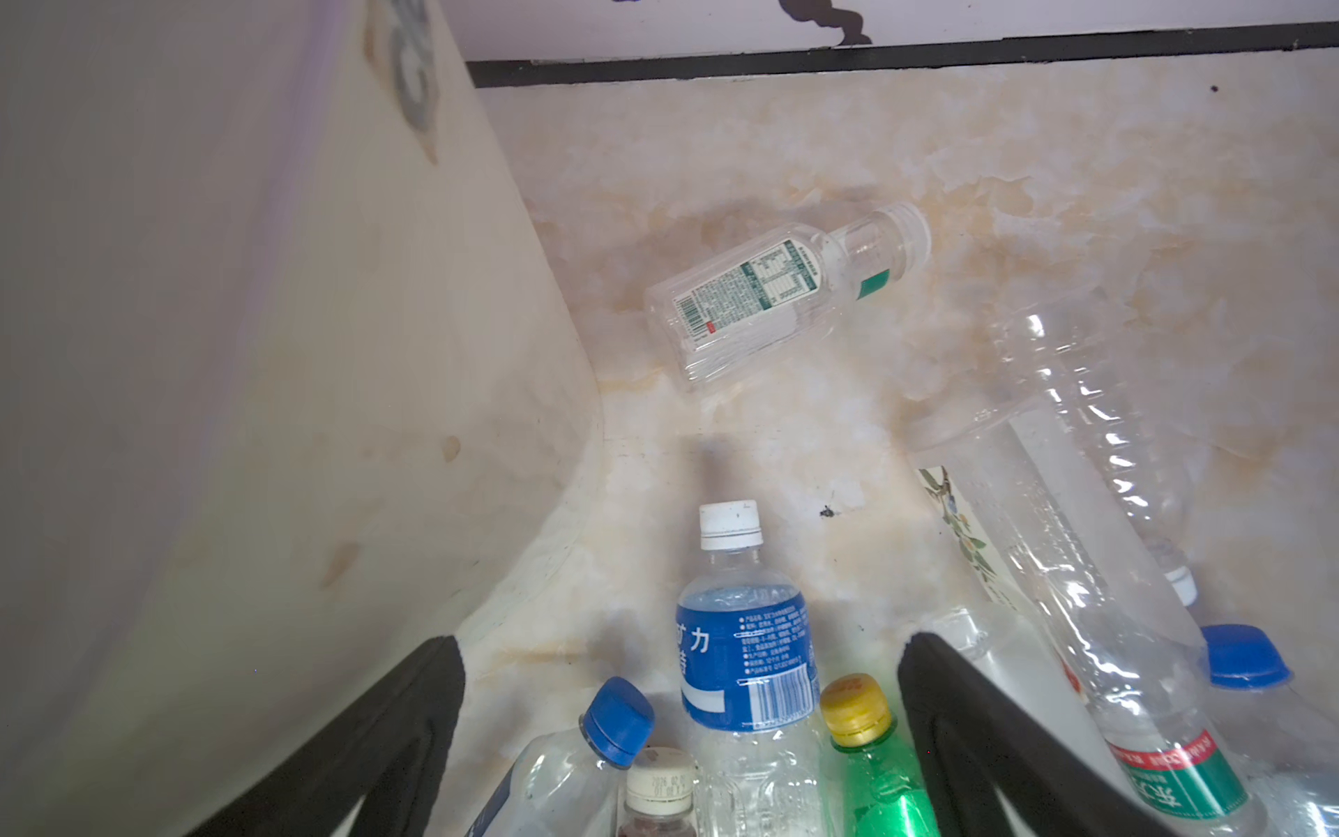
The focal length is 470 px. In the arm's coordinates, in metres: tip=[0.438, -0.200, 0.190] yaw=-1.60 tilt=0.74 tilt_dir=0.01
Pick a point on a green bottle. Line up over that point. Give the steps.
Green bottle: at (886, 800)
Where the gripper would land: (682, 592)
Error right in the image: about 0.089 m
Error up in the image: about -0.083 m
Image right, in the arm's axes = (cos(yaw), sin(yaw)) = (cos(-1.60), sin(-1.60)) = (-0.029, -1.000)
Image up, in the arm's axes = (-sin(yaw), cos(yaw)) = (1.000, -0.029)
Move = error right * image right + error up * image up = 0.089 * (-0.029, -1.000) + (-0.083) * (1.000, -0.029) = (-0.086, -0.087) m
Goal = tip + move = (0.438, -0.200) + (-0.086, -0.087) = (0.352, -0.287) m
Length of the move = sqrt((-0.086)^2 + (-0.087)^2) = 0.122 m
Lined up before the move (within 0.02 m)? 0.122 >= 0.02, so no
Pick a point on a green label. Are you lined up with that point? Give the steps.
Green label: at (1183, 780)
Where the gripper would land: (682, 592)
Error right in the image: about 0.212 m
Error up in the image: about -0.072 m
Image right, in the arm's axes = (cos(yaw), sin(yaw)) = (cos(-1.60), sin(-1.60)) = (-0.029, -1.000)
Image up, in the arm's axes = (-sin(yaw), cos(yaw)) = (1.000, -0.029)
Move = error right * image right + error up * image up = 0.212 * (-0.029, -1.000) + (-0.072) * (1.000, -0.029) = (-0.078, -0.210) m
Goal = tip + move = (0.438, -0.200) + (-0.078, -0.210) = (0.360, -0.410) m
Length of the move = sqrt((-0.078)^2 + (-0.210)^2) = 0.224 m
Lined up (within 0.02 m)? 0.224 >= 0.02, so no
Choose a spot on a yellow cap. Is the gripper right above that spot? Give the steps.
Yellow cap: at (853, 702)
Where the gripper would land: (682, 592)
Error right in the image: about 0.078 m
Error up in the image: about -0.046 m
Image right, in the arm's axes = (cos(yaw), sin(yaw)) = (cos(-1.60), sin(-1.60)) = (-0.029, -1.000)
Image up, in the arm's axes = (-sin(yaw), cos(yaw)) = (1.000, -0.029)
Move = error right * image right + error up * image up = 0.078 * (-0.029, -1.000) + (-0.046) * (1.000, -0.029) = (-0.048, -0.077) m
Goal = tip + move = (0.438, -0.200) + (-0.048, -0.077) = (0.390, -0.277) m
Length of the move = sqrt((-0.048)^2 + (-0.077)^2) = 0.091 m
Lined up (within 0.02 m)? 0.091 >= 0.02, so no
